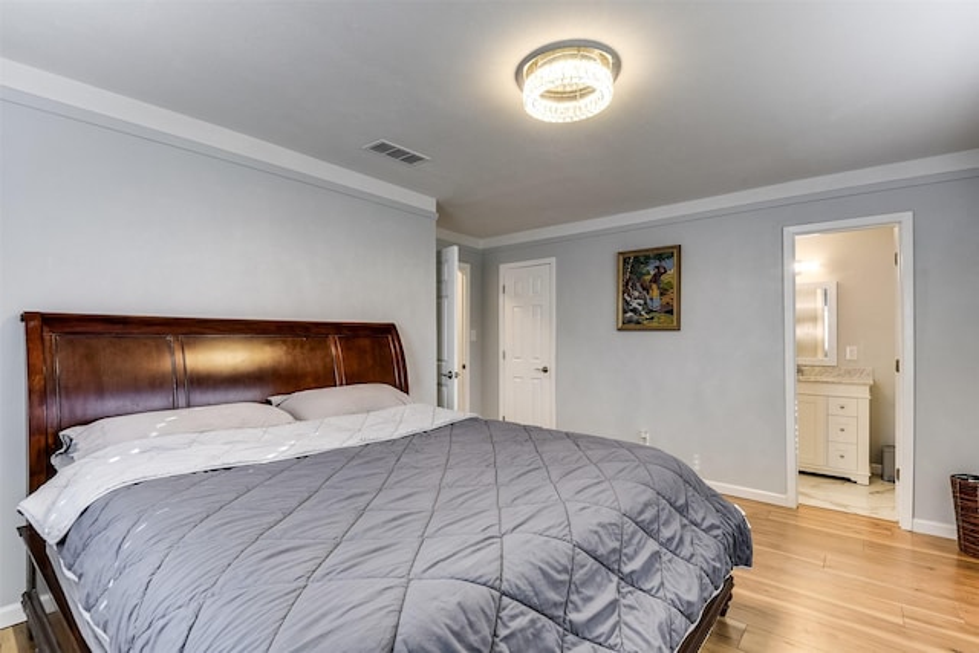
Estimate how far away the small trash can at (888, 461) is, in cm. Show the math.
Opposite edges: (888, 444), (888, 482)
Physical span ≈ 34.0 cm
Span in the image = 482 - 444 = 38 px
Focal length ≈ 470 px
Depth = focal length * physical span / span in the image = 470 * 34.0 / 38 = 420.5 cm
